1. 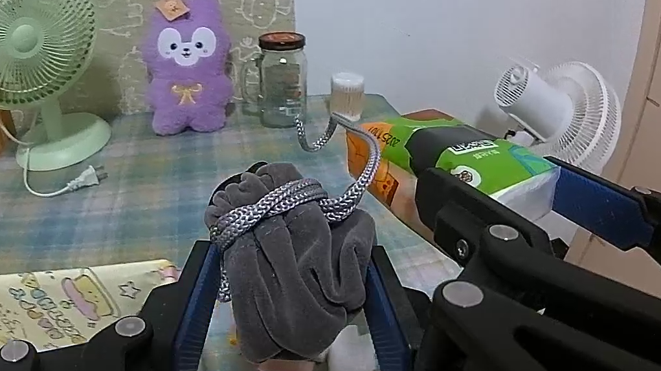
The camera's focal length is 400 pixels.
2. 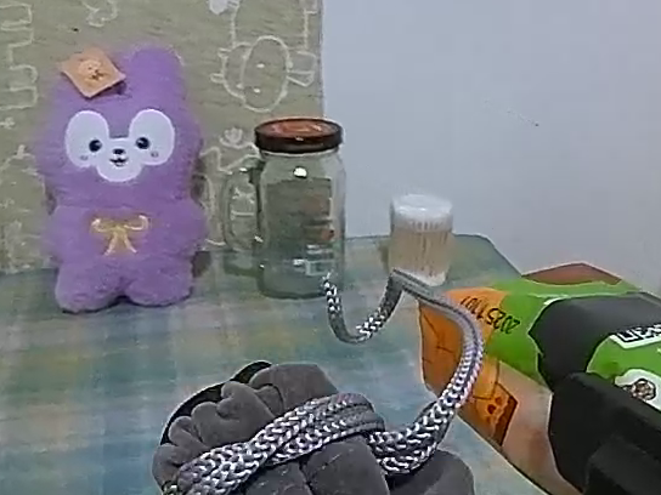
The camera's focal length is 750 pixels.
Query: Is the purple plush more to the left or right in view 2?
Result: Left.
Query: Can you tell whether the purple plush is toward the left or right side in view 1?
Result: Left.
